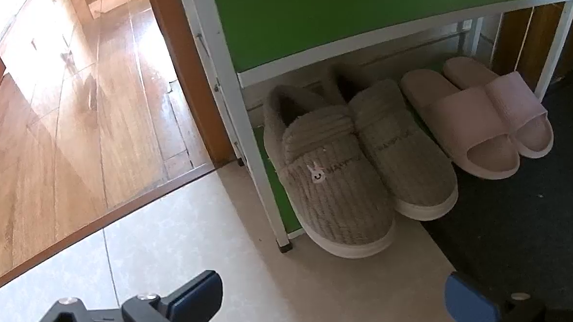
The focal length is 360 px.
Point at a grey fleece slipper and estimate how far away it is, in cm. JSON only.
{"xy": [342, 203], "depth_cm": 39.9}
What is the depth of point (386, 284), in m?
0.453
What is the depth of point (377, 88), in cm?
42.0
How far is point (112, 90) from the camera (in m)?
0.717
